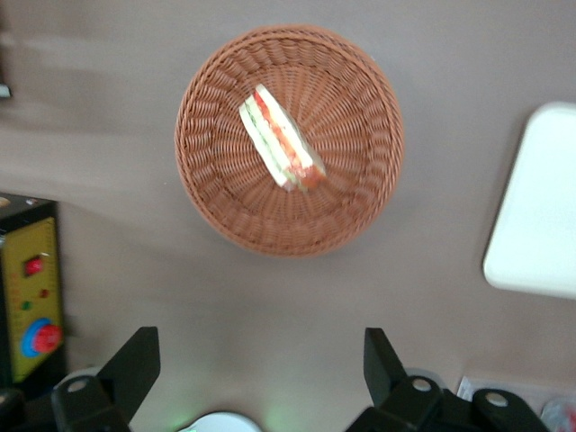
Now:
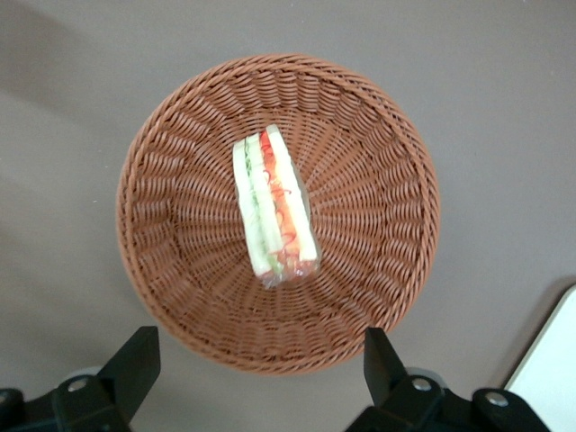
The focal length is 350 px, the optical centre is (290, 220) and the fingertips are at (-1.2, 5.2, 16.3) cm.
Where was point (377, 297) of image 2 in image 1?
[375, 177]
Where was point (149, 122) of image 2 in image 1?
[180, 116]
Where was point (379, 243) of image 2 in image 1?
[366, 139]
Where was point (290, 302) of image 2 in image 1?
[318, 204]
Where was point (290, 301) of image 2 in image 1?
[318, 203]
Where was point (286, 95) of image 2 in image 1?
[261, 59]
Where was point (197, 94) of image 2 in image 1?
[202, 84]
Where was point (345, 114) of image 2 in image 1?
[307, 56]
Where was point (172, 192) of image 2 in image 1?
[211, 157]
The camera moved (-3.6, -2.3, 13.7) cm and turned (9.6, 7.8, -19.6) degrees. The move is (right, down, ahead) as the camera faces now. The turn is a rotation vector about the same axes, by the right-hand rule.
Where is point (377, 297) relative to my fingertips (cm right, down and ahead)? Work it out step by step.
Same point in image 1: (375, 177)
Lens distortion: small
With the camera's turn undone = (375, 177) rotated by (-9.6, -7.8, 19.6) degrees = (326, 257)
Shift in x = 326 - 377 = -51 px
Pixels from centre = 326 - 290 = 36 px
Depth = (focal length * move right - pixels from centre * move ahead) / shift = (350 * (-3.6) - 36 * 13.7) / (-51) = (-1260 - 493.2) / (-51) = -1753.2 / (-51) = 34.4 cm
Right of the camera = (x - centre x) * depth / focal length = (377 - 290) * 34.4 / 350 = 8.6 cm
Down from the camera = (y - centre y) * depth / focal length = (297 - 220) * 34.4 / 350 = 7.6 cm
From the fingertips = (right, down, depth) - fingertips = (8.6, 7.6, 34.4) - (-1.2, 5.2, 16.3) = (9.8, 2.4, 18.1) cm
Between the fingers? no
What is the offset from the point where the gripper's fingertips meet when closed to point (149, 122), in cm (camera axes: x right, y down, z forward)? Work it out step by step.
Same point in image 1: (180, 116)
Lens distortion: small
With the camera's turn undone = (180, 116) rotated by (-9.6, -7.8, 19.6) degrees = (164, 135)
Shift in x = 164 - 149 = 15 px
Pixels from centre = 164 - 290 = -126 px
Depth = (focal length * move right - pixels from centre * move ahead) / shift = (350 * (-3.6) - (-126) * 13.7) / 15 = (-1260 - (-1726.2)) / 15 = 466.2 / 15 = 31.1 cm
Right of the camera = (x - centre x) * depth / focal length = (149 - 290) * 31.1 / 350 = -12.5 cm
Down from the camera = (y - centre y) * depth / focal length = (122 - 220) * 31.1 / 350 = -8.7 cm
From the fingertips = (right, down, depth) - fingertips = (-12.5, -8.7, 31.1) - (-1.2, 5.2, 16.3) = (-11.3, -13.9, 14.8) cm
Between the fingers? no
